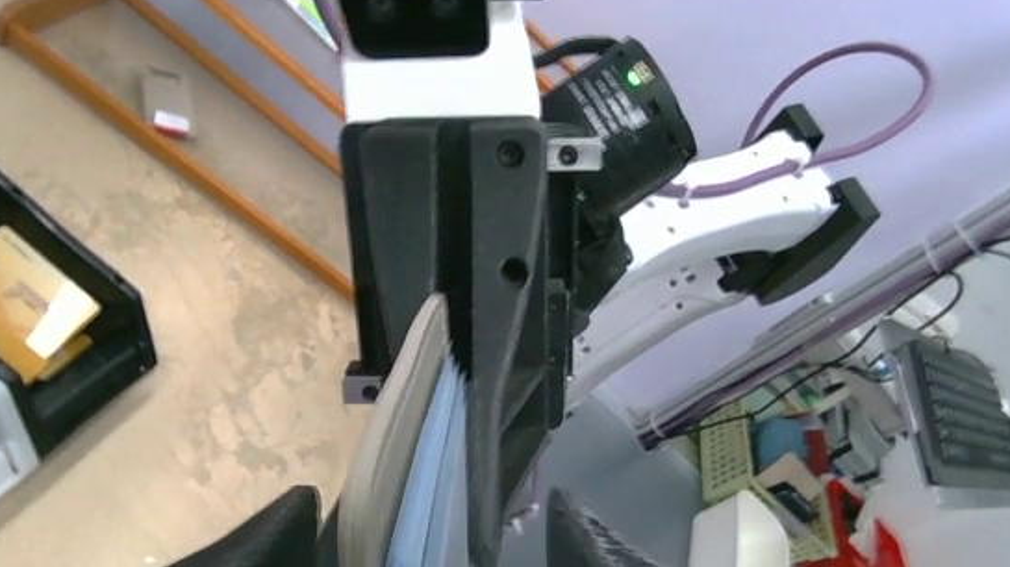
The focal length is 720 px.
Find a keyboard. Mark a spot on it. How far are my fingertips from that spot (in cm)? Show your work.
Where the fingertips would meet: pixel (434, 502), depth: about 14.8 cm
Keyboard: pixel (966, 428), depth: about 76.5 cm
Ahead = object depth - fingertip depth = 76.5 - 14.8 = 61.7 cm
Right of the fingertips: about 53.6 cm
Down from the fingertips: about 2.7 cm
Distance = sqrt(ahead^2 + right^2 + down^2) = sqrt(61.7^2 + 53.6^2 + 2.7^2) = 81.8 cm
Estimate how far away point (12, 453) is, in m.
0.443
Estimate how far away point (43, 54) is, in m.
0.655
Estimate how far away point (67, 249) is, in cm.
50.4
